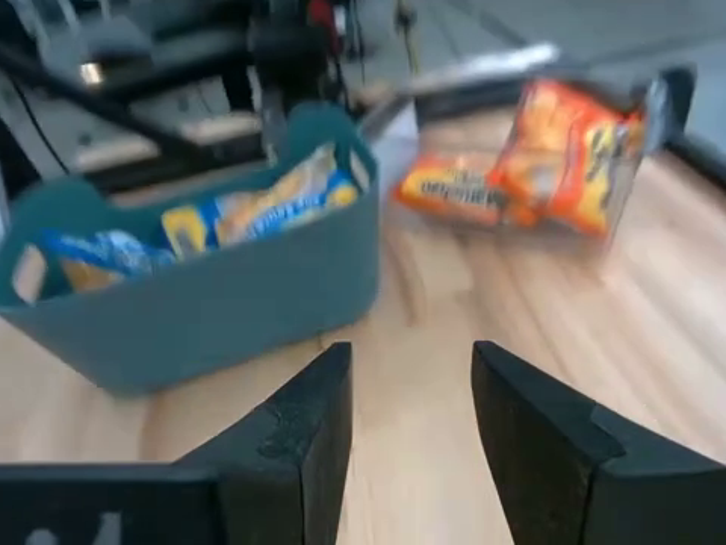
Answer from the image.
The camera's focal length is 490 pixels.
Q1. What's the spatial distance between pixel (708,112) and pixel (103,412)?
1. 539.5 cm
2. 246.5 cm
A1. 2

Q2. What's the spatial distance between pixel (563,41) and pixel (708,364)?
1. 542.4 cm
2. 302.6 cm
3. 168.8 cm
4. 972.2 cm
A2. 2

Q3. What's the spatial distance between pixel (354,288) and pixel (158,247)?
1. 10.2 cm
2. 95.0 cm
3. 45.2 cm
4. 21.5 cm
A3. 4

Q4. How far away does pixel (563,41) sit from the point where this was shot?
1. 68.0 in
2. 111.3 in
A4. 2

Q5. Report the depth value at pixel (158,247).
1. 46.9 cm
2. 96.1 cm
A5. 1

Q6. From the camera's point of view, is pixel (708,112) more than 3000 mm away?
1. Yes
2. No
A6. 2

